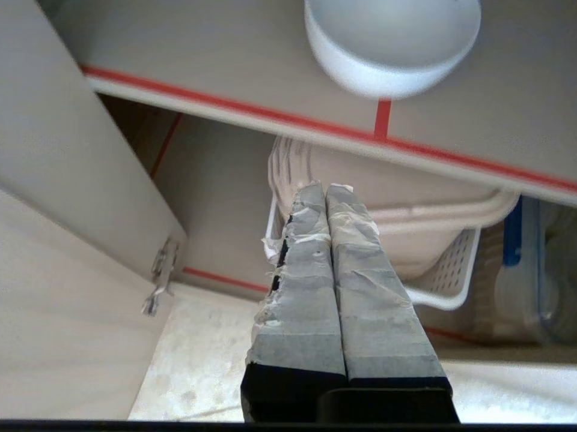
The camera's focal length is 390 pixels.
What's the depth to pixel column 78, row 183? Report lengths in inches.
around 12.3 in
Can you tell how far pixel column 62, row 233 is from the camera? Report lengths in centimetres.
around 30.3 cm
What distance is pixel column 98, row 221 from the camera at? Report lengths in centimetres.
around 36.0 cm
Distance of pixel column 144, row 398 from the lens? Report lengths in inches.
around 26.1 in
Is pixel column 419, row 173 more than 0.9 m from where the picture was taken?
no
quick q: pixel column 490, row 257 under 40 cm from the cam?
no
